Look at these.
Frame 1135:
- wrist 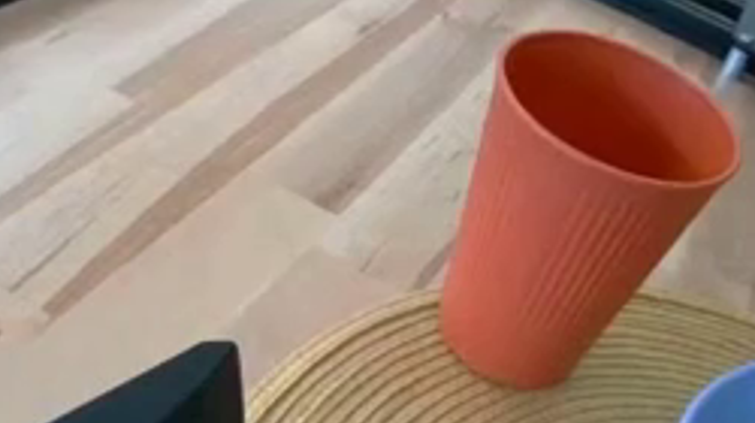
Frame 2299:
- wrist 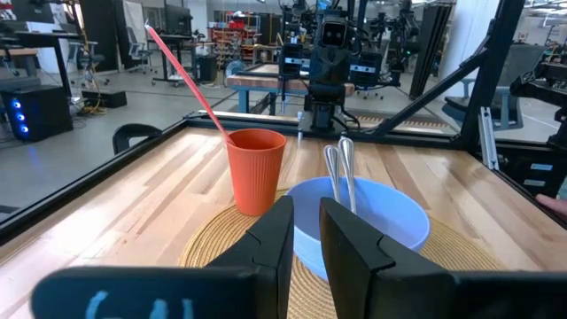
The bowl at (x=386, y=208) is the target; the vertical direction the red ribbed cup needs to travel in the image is down.
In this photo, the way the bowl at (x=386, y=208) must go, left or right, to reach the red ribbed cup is left.
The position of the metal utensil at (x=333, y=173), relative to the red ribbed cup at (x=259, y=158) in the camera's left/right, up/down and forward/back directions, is 98 millimetres right, 20 millimetres down and 9 millimetres forward.
